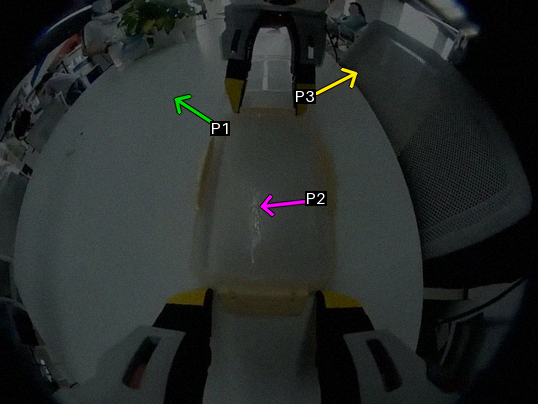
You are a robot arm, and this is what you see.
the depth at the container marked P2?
The camera is 14.8 cm from the container marked P2.
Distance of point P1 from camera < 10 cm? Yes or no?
no
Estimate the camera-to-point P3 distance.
Close to 27.8 cm.
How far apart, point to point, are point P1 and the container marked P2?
approx 22.9 cm
